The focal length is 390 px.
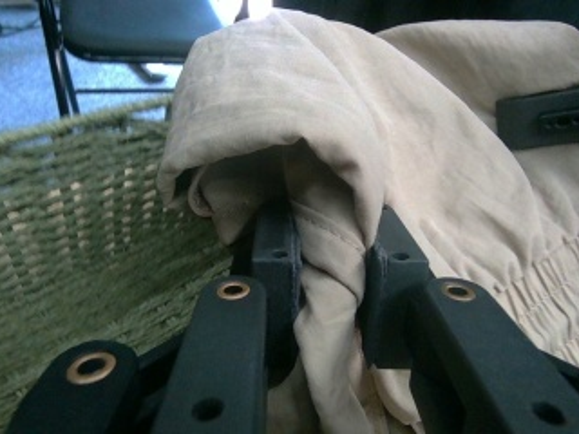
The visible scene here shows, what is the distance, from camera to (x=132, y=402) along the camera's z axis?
57 millimetres

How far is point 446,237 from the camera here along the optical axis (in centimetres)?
14.5

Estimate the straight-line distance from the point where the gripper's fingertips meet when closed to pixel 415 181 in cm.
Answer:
5.4

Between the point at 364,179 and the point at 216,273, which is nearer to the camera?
the point at 364,179

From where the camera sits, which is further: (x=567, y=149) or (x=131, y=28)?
(x=131, y=28)

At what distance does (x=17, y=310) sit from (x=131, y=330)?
0.215 feet

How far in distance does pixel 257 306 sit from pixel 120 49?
886 mm

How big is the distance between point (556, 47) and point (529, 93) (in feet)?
0.071

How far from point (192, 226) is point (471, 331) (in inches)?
9.92

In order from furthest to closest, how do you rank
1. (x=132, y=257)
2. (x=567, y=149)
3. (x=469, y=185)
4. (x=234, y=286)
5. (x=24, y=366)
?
(x=132, y=257), (x=24, y=366), (x=567, y=149), (x=469, y=185), (x=234, y=286)

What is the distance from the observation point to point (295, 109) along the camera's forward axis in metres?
0.082

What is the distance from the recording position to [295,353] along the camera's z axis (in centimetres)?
8.2

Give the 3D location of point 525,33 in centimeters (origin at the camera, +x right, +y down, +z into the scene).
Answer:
(10.9, -8.5, 18.1)

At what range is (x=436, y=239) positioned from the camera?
0.142 metres

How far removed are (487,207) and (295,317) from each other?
0.342 feet

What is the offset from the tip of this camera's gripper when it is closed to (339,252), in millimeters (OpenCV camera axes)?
(2, 0, -27)

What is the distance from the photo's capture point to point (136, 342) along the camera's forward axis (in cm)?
22.7

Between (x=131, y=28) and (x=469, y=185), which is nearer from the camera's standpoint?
(x=469, y=185)

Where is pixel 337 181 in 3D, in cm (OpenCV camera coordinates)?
(1.1, -0.8, 9.2)

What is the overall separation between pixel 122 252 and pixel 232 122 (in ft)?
0.690

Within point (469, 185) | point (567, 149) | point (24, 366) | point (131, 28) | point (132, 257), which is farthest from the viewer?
point (131, 28)

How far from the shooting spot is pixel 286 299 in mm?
79

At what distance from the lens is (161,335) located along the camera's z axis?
0.767 ft

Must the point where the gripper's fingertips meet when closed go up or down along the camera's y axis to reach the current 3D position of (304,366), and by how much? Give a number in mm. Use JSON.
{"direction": "down", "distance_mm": 23}

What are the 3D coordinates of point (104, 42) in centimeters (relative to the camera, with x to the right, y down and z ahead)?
(-37.5, -35.3, 78.7)

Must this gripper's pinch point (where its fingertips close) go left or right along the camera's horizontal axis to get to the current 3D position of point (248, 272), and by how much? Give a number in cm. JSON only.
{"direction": "left", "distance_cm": 1.7}

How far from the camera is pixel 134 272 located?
0.257 m
